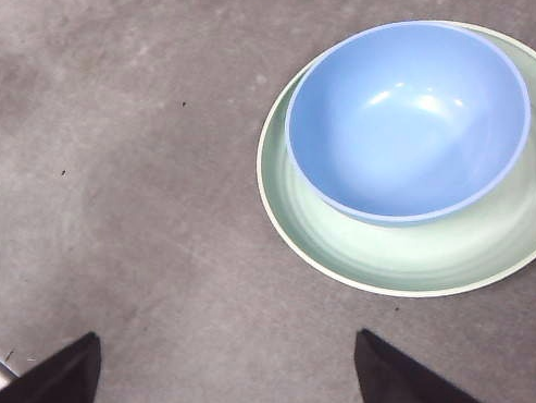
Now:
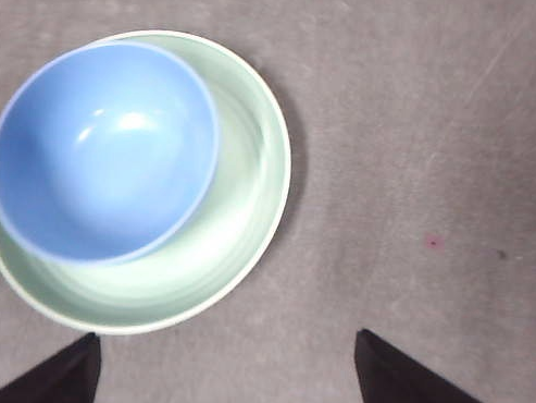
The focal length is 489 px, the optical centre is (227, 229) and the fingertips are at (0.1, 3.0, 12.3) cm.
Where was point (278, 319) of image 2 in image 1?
[510, 337]
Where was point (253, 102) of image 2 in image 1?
out of view
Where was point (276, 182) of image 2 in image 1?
out of view
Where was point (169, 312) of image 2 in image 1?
[394, 285]
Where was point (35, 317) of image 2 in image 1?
[269, 247]
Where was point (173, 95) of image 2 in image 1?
[484, 87]
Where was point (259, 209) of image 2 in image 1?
[526, 224]
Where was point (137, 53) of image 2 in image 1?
[457, 38]
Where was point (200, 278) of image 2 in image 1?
[436, 269]
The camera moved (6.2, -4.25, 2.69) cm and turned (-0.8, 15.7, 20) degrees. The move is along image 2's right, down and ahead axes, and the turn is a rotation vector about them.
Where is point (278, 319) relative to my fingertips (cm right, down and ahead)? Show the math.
Match in image 1: (510, 337)
Lens distortion: small
Without the rotation = (510, 337) rotated by (0.8, -15.7, -20) degrees = (370, 248)
Parallax in x = 370 - 278 = 92 px
Pixels from centre = 370 - 227 = 143 px
Depth = (focal length × move right - pixels from centre × move ahead) / parallax = (489 × 6.2 - 143 × 2.69) / 92 = (3031.8 - 384.67) / 92 = 2647.13 / 92 = 28.8 cm
Right of the camera = (x - centre x) × depth / focal length = (278 - 227) × 28.8 / 489 = 3.0 cm
Down from the camera = (y - centre y) × depth / focal length = (319 - 229) × 28.8 / 489 = 5.3 cm
From the fingertips = (right, down, depth) - fingertips = (3.0, 5.3, 28.8) - (0.1, 3.0, 12.3) = (2.9, 2.3, 16.5) cm
If I closed now, would that point be between the fingertips? no
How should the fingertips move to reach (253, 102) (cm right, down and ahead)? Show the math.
Match in image 1: out of view, so can't triangulate
Depth ≈ 32.4 cm
Right of the camera = (x - centre x) × depth / focal length = (253 - 227) × 32.4 / 489 = 1.7 cm
Down from the camera = (y - centre y) × depth / focal length = (102 - 229) × 32.4 / 489 = -8.4 cm
From the fingertips = (right, down, depth) - fingertips = (1.7, -8.4, 32.4) - (0.1, 3.0, 12.3) = (1.6, -11.4, 20.1) cm
If I closed now, would that point be between the fingertips? no
